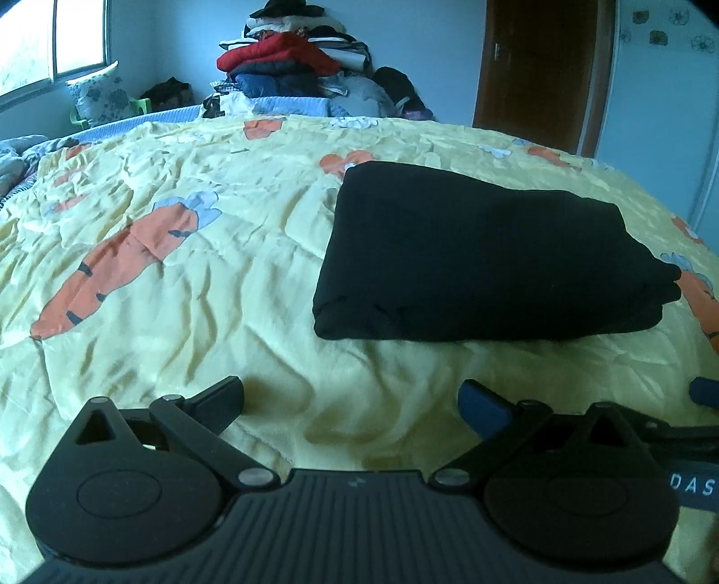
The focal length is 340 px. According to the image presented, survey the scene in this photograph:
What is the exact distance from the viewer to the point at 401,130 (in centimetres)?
56.3

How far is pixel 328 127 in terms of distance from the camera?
57.0 centimetres

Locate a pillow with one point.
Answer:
(96, 96)

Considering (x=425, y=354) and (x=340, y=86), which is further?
(x=340, y=86)

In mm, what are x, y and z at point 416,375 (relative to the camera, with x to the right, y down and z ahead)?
(29, 36, 158)

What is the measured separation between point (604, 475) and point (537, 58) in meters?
2.675

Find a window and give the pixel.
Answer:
(45, 40)

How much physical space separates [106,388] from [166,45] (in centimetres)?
308.6

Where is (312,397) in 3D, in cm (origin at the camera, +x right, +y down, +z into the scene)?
(-2.0, 4.3, 14.6)

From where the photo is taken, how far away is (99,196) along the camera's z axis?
329 mm

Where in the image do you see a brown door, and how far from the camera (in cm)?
[539,67], 166.9 cm

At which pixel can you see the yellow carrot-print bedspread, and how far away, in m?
[188,287], 0.204 m

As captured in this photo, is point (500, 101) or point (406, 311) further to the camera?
point (500, 101)

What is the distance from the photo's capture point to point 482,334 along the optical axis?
170mm

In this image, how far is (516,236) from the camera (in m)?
0.226

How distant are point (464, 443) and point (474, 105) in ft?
8.342

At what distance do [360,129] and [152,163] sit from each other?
14.74 inches

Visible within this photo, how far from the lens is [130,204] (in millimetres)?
308

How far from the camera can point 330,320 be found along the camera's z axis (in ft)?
0.542

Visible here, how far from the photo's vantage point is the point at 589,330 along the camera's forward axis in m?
0.171

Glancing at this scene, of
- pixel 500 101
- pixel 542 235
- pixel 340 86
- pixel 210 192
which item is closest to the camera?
pixel 542 235
